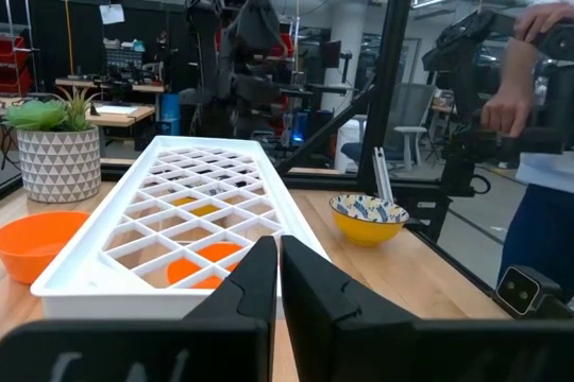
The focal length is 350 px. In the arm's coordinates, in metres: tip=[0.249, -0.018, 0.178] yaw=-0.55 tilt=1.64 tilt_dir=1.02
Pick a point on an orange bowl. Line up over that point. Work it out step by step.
Orange bowl: pixel (29, 242)
Going straight down, the gripper lands: below the picture
Error right in the picture ≈ -0.274 m
Error up in the picture ≈ 0.296 m
Picture right, in the arm's axes = (cos(yaw), sin(yaw)) = (cos(-0.55), sin(-0.55)) = (0.853, -0.523)
Picture up, in the arm's axes = (-sin(yaw), cos(yaw)) = (0.523, 0.853)
Move = error right × picture right + error up × picture up = -0.274 × (0.853, -0.523) + 0.296 × (0.523, 0.853) = (-0.079, 0.396) m
New position = tip + move = (0.249, -0.018) + (-0.079, 0.396) = (0.170, 0.378) m
Distance to move = √((-0.079)² + 0.396²) = 0.404 m
Lined up before the move (within 0.02 m)? 0.404 ≥ 0.02, so no
